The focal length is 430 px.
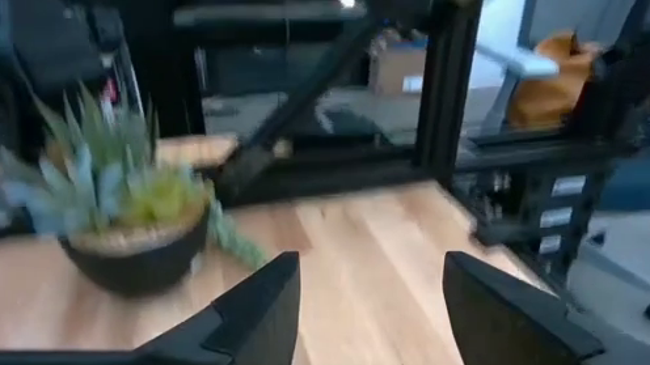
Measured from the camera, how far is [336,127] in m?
0.508

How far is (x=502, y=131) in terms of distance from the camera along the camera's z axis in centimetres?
53.0

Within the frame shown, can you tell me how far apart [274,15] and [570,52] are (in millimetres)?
741

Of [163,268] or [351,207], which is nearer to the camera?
[163,268]

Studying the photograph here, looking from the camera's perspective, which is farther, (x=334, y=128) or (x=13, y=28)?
(x=334, y=128)

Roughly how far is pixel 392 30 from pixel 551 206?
29.8 centimetres

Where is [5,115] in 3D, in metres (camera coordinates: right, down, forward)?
(-0.226, -0.047, 0.299)

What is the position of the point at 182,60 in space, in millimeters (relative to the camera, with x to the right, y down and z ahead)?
(-256, -219, 770)

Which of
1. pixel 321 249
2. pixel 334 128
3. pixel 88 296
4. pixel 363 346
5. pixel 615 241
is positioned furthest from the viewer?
pixel 615 241

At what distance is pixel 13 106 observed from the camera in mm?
298

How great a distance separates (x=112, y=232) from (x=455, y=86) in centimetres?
32.4

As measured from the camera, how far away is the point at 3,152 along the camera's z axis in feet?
1.015

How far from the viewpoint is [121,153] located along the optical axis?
0.941 feet

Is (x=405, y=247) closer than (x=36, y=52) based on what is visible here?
No

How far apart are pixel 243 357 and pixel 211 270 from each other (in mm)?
280

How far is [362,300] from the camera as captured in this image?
301 millimetres

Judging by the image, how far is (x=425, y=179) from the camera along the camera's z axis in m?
0.457

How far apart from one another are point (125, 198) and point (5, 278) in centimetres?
13.6

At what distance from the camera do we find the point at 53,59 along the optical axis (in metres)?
0.302

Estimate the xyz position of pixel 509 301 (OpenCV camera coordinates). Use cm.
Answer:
(3.1, 2.0, 7.1)

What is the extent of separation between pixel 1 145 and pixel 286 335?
12.76 inches

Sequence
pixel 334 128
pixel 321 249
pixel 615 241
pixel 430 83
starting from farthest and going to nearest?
pixel 615 241 → pixel 334 128 → pixel 430 83 → pixel 321 249

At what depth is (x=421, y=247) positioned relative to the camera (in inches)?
14.08
